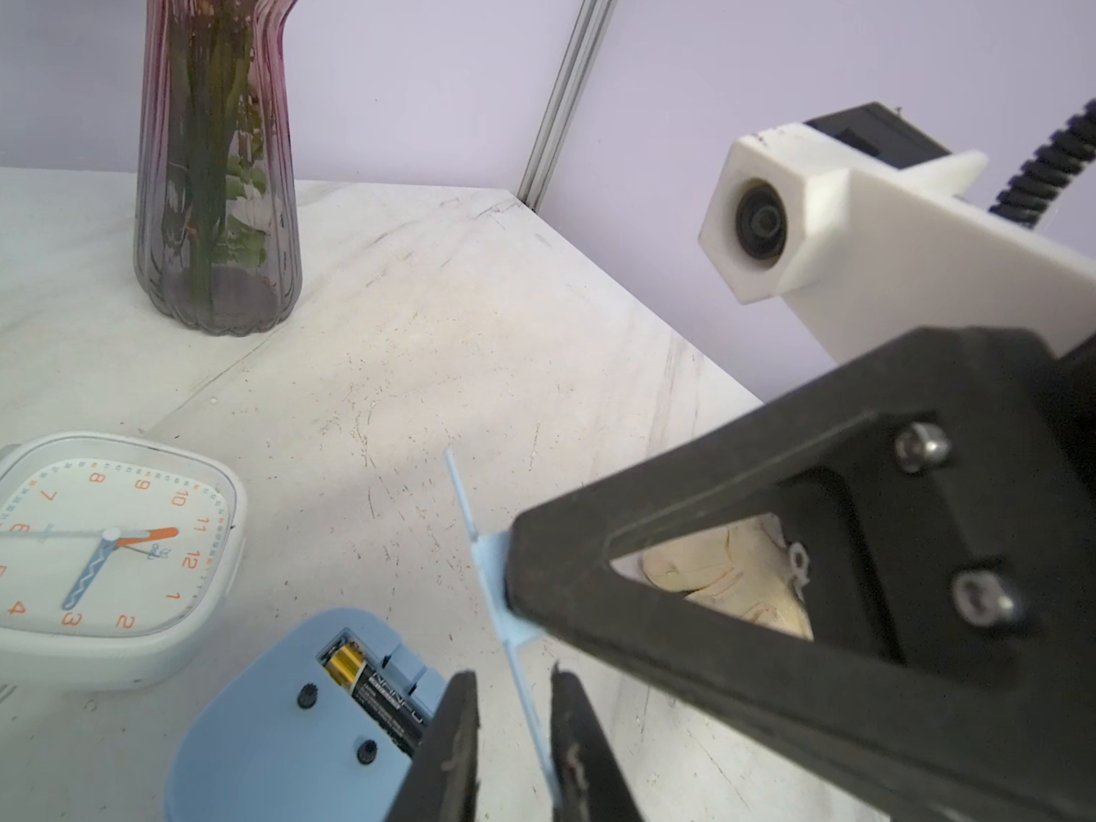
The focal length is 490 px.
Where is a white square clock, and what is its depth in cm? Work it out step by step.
Pixel: (81, 552)
Endpoints: (65, 686), (91, 431)
Size in pixels = sqrt((91 - 65)^2 + (686 - 431)^2) = 256 px
Real size: about 9.6 cm
Depth = focal length * real size / size in pixels = 490 * 9.6 / 256 = 18.4 cm
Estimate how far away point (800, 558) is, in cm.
10.3
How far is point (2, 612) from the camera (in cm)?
16.9
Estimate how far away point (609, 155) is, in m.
0.725
